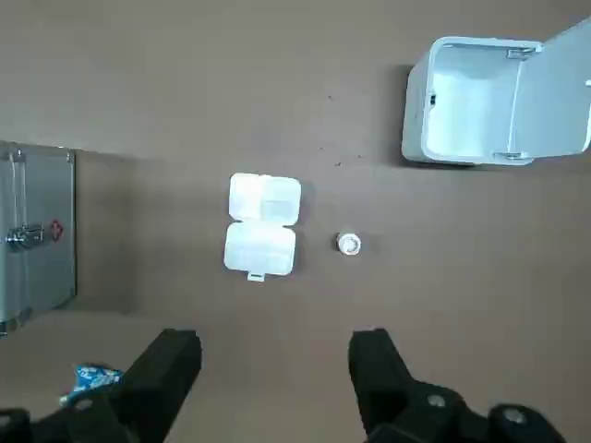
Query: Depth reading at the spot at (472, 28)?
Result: 53.3 centimetres
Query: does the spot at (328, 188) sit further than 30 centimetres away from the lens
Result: yes
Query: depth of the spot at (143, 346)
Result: 61.6 centimetres
